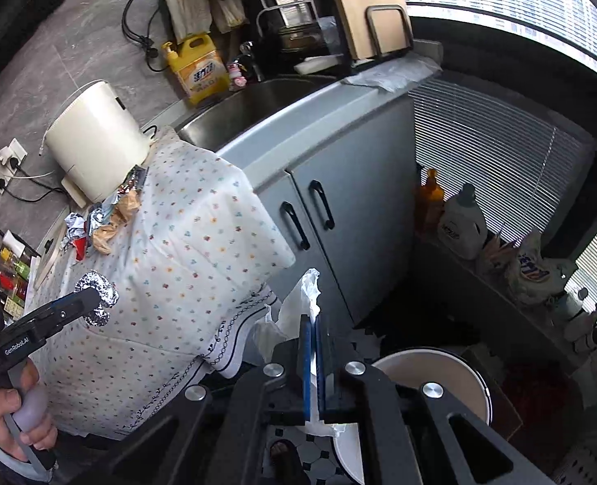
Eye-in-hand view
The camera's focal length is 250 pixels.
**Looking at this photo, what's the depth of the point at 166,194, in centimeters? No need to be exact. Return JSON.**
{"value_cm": 34}

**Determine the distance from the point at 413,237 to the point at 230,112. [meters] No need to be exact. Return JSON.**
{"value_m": 0.71}

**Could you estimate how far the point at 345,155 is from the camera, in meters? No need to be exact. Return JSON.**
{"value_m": 0.42}

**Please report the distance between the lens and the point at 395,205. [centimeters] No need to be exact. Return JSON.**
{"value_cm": 61}

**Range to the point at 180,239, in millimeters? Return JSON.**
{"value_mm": 296}

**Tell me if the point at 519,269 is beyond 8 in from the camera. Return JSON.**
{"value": true}

